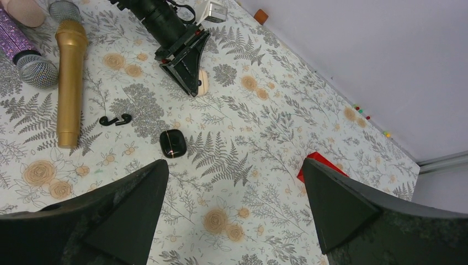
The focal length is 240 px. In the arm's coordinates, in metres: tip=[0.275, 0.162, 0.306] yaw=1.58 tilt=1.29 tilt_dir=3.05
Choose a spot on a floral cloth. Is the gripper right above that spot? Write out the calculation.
Floral cloth: at (272, 116)
Going straight down, the gripper lands at: (180, 210)
Error right in the image ≈ 0.190 m
Error up in the image ≈ 0.213 m
Image right, in the arm's axes = (cos(yaw), sin(yaw)) = (cos(1.58), sin(1.58)) = (-0.009, 1.000)
Image up, in the arm's axes = (-sin(yaw), cos(yaw)) = (-1.000, -0.009)
Move = error right × image right + error up × image up = 0.190 × (-0.009, 1.000) + 0.213 × (-1.000, -0.009) = (-0.215, 0.188) m
Goal = tip + move = (0.275, 0.162) + (-0.215, 0.188) = (0.060, 0.350) m
Distance to move = √((-0.215)² + 0.188²) = 0.286 m
Lined up (within 0.02 m)? 0.286 ≥ 0.02, so no
